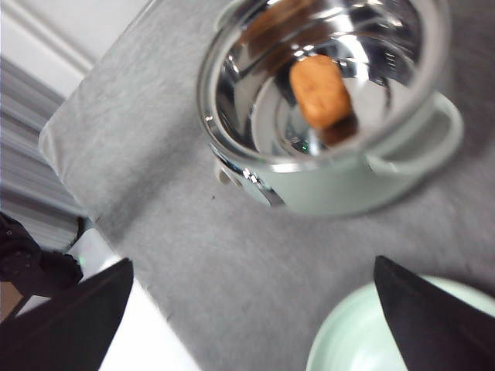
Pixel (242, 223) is 0.000 m above the work surface.
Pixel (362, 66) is 0.039 m above the work surface.
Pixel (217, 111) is 0.119 m above the work surface.
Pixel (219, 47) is 0.134 m above the work surface.
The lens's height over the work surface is 0.369 m.
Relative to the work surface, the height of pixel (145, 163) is 0.000 m.
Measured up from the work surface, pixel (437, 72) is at 0.132 m.
